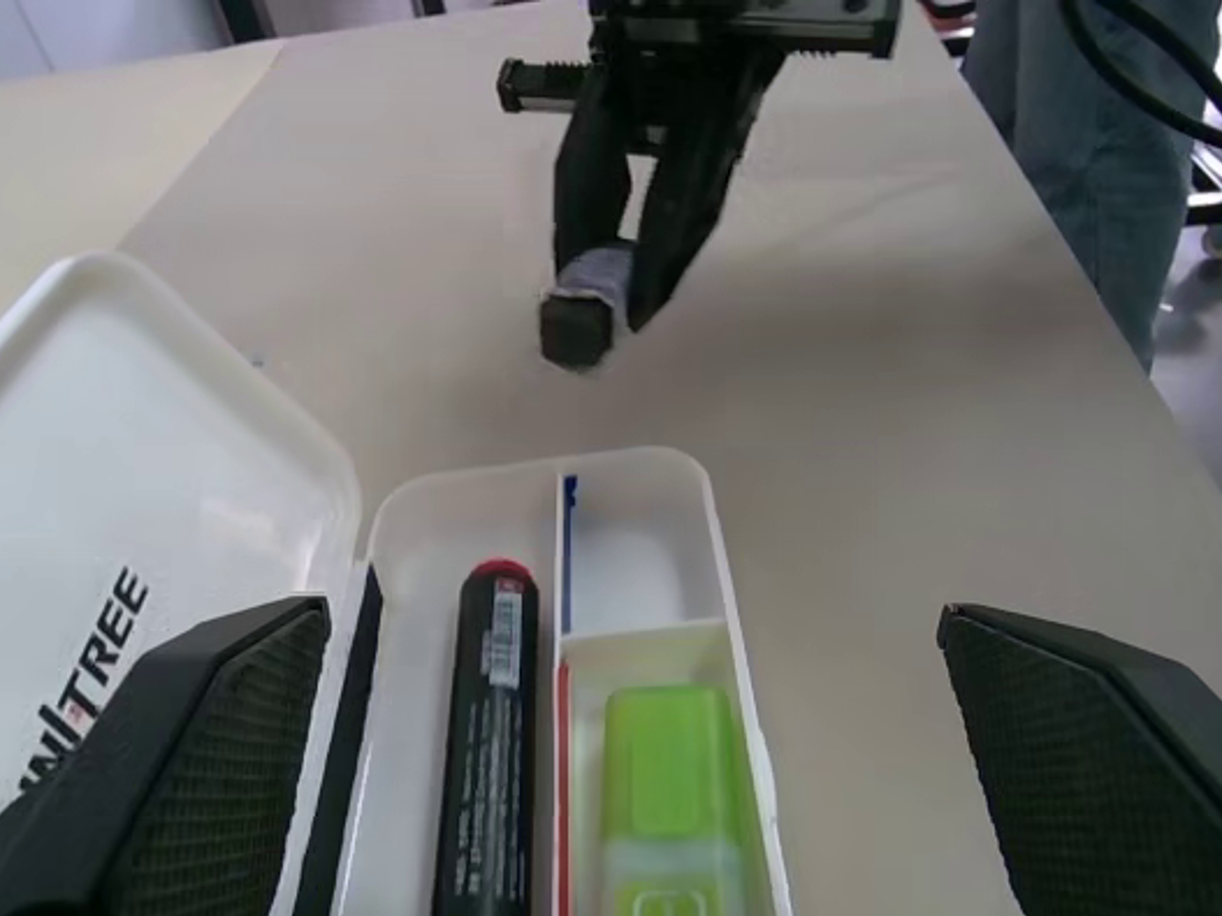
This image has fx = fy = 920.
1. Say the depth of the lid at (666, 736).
Around 7.2 in
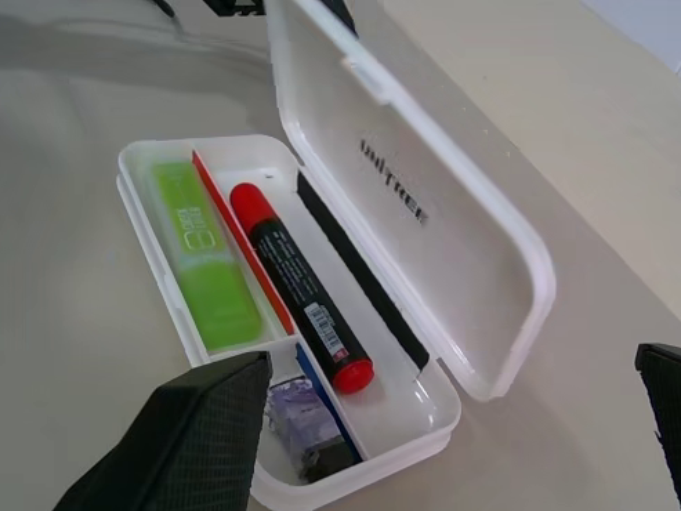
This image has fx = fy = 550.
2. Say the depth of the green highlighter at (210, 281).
Around 9.5 in
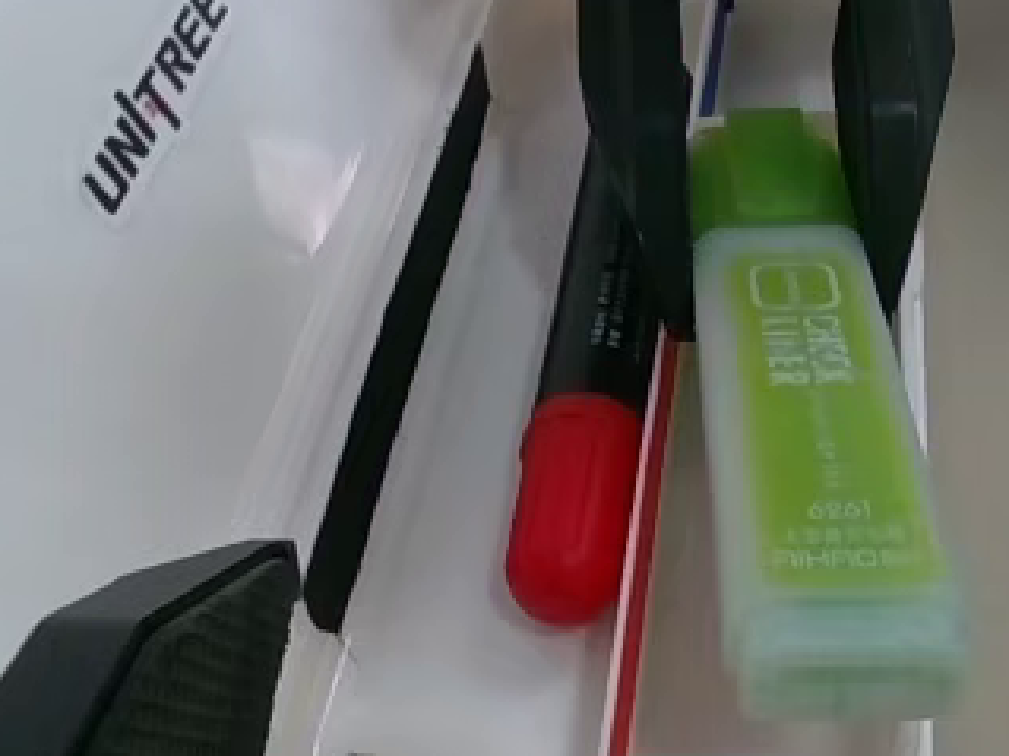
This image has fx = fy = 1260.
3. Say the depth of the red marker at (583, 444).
Around 7.6 in
